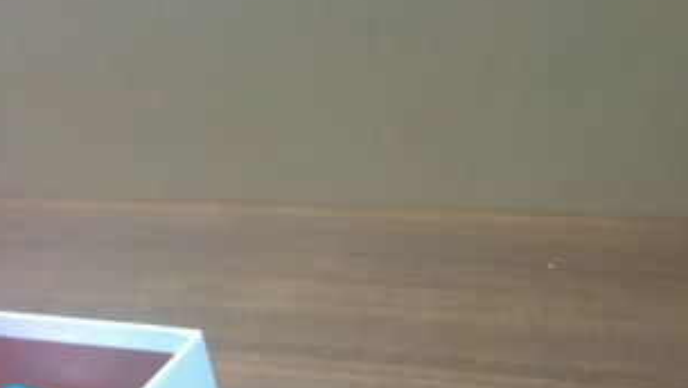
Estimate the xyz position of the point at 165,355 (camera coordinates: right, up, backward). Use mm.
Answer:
(-80, -75, -355)

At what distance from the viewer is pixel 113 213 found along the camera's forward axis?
2.417 feet

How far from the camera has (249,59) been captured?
66.3 centimetres

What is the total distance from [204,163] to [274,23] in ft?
0.517

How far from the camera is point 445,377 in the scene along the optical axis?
0.426 metres

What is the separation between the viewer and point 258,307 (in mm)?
533

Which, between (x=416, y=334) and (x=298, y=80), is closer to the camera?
(x=416, y=334)

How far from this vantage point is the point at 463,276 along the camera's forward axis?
0.534 meters

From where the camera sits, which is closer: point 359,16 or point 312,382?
point 312,382

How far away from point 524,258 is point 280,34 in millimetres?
278

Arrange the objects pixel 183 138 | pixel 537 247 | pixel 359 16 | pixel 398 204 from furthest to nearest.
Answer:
1. pixel 183 138
2. pixel 398 204
3. pixel 359 16
4. pixel 537 247

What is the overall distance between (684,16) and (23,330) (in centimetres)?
46.9

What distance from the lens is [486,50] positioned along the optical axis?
1.911 feet

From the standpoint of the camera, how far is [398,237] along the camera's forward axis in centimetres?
61.0

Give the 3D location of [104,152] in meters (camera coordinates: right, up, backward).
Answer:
(-0.222, 0.039, -0.757)

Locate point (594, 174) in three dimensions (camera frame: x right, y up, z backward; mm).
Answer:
(209, 16, -588)

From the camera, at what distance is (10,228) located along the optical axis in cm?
73.0

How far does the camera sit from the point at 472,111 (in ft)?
1.988

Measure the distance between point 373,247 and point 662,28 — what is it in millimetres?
283

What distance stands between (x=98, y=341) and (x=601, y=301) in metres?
0.308

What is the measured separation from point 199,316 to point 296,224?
152 millimetres

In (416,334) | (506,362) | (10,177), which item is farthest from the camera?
(10,177)

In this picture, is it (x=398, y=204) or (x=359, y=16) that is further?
(x=398, y=204)
